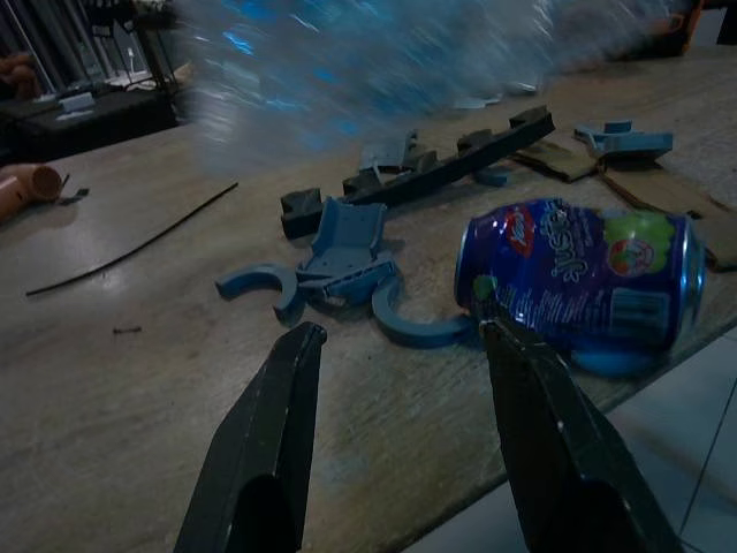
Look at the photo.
Q1. Is the breadth of the can smaller than 110 millimeters?
(A) No
(B) Yes
A1. (B) Yes

